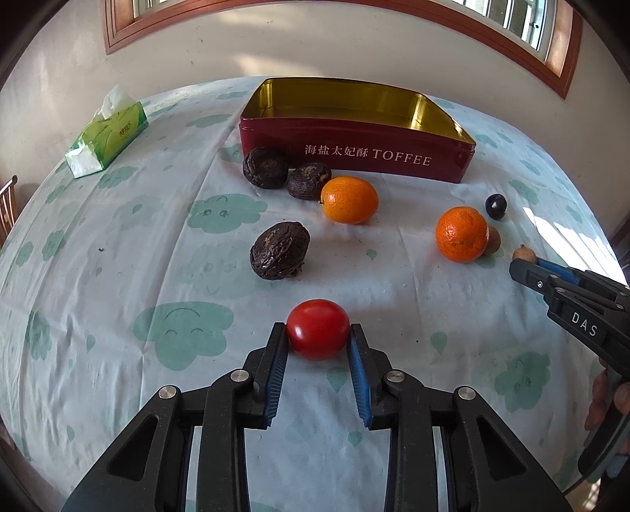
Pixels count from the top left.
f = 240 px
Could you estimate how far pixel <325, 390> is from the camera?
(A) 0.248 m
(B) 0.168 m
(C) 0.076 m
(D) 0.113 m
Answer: (D) 0.113 m
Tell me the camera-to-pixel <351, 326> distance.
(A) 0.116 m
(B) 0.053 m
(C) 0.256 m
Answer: (A) 0.116 m
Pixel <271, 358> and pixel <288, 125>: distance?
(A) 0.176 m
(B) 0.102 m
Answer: (A) 0.176 m
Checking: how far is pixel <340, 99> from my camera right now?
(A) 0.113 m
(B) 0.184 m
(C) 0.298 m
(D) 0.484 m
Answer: (C) 0.298 m
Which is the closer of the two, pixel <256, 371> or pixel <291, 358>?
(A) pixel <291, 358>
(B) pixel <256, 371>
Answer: (B) pixel <256, 371>
